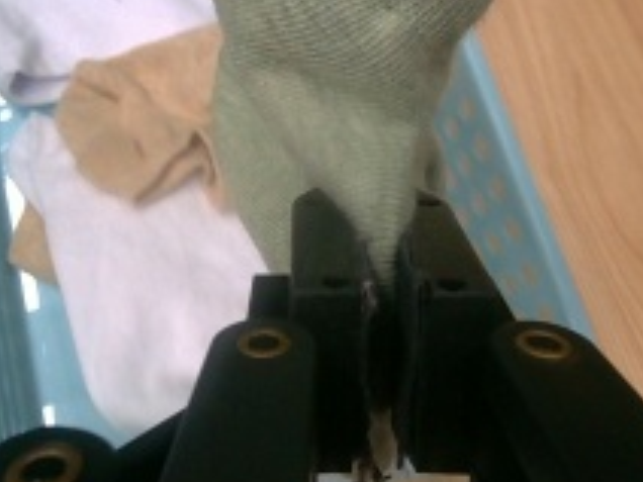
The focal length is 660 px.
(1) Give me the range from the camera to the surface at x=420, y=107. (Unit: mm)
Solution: It's about 97 millimeters away.
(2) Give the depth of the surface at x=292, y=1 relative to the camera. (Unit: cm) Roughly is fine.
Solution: About 9 centimeters.
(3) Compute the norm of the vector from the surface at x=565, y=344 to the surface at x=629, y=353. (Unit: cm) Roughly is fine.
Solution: I'd say 24 centimeters.
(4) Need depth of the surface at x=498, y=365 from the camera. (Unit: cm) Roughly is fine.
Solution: The camera is 7 centimeters from the surface at x=498, y=365.
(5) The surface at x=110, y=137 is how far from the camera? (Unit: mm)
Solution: That's 258 millimeters.
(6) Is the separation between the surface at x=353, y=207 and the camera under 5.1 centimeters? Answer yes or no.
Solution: No
